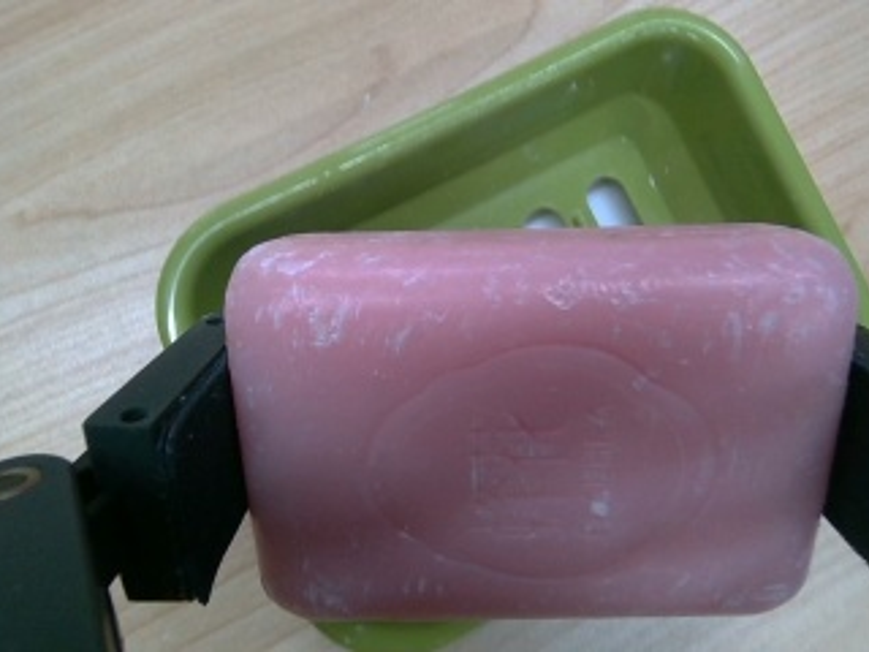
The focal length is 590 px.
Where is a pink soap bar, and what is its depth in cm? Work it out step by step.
Pixel: (541, 400)
Opposite edges: (239, 429), (836, 417)
Apparent span = sqrt((836 - 239)^2 + (429 - 417)^2) = 597 px
Actual span ≈ 7.7 cm
Distance from the camera = focal length * actual span / apparent span = 590 * 7.7 / 597 = 7.6 cm
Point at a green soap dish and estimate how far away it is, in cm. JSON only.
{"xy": [628, 126], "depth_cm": 13.2}
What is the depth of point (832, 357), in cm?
7.1
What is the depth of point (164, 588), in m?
0.071
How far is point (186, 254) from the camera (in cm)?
10.5
